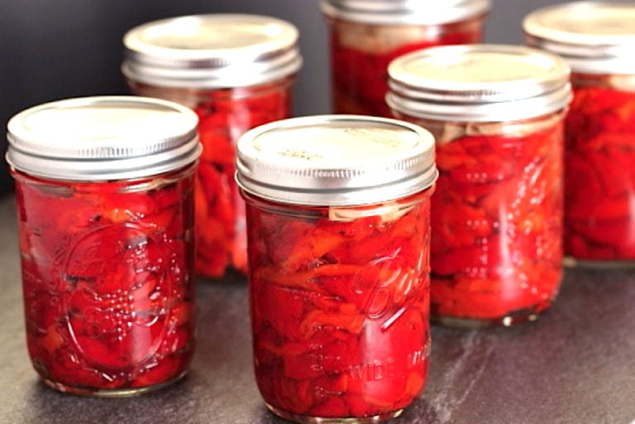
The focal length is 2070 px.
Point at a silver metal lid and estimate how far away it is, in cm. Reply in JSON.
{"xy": [336, 160], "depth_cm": 89.5}
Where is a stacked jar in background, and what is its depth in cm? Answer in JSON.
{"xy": [490, 176], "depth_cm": 100.3}
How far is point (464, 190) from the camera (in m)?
1.006
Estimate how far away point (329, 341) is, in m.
0.900
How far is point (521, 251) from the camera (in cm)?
102.5
